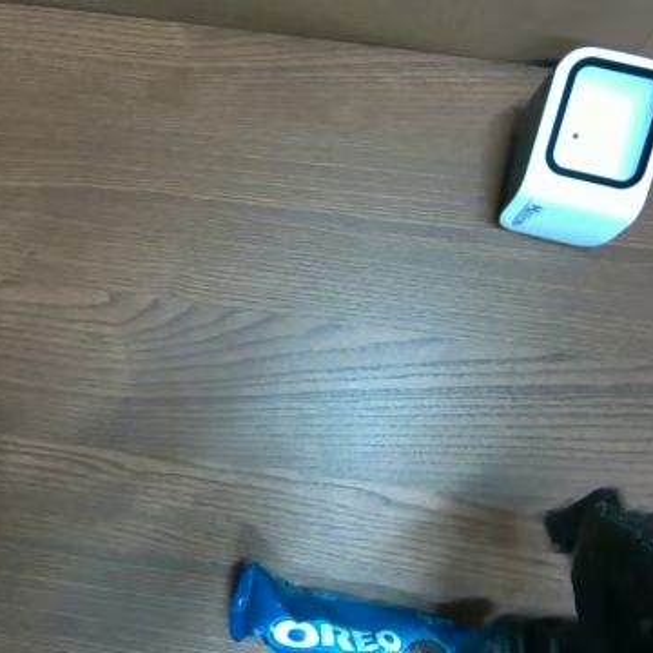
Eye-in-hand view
Input: Left or right: where is the blue packet at (307, 619) relative to the jaws?
Output: To line up with the blue packet at (307, 619), the gripper must shift right.
Input: In the end effector's frame, what's the up/down move from the current aim to the blue packet at (307, 619)?
Output: The up/down offset of the blue packet at (307, 619) from the tool axis, in the gripper frame, is 0.274 metres down.
